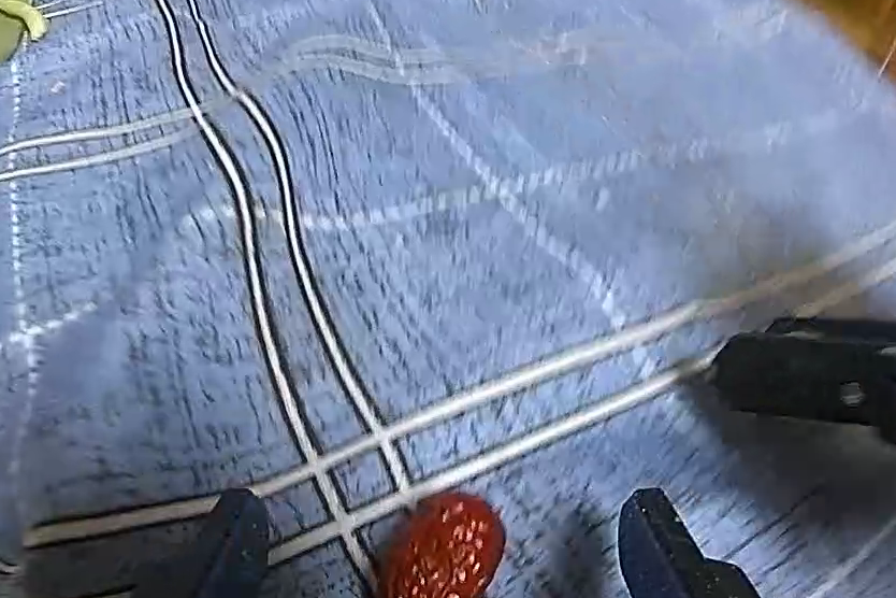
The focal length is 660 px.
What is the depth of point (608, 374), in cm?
16.7
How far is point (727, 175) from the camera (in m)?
0.24
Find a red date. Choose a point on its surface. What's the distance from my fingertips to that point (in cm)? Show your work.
Where the fingertips would meet: pixel (442, 498), depth ≈ 13.1 cm
Red date: pixel (437, 569), depth ≈ 11.8 cm
Forward = object depth − fingertip depth = 11.8 − 13.1 = -1.3 cm
Right of the fingertips ≈ -0.1 cm
Down from the fingertips ≈ 1.1 cm
Distance = √(forward² + right² + down²) = √((-1.3)² + (-0.1)² + 1.1²) = 1.7 cm
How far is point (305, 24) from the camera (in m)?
0.27
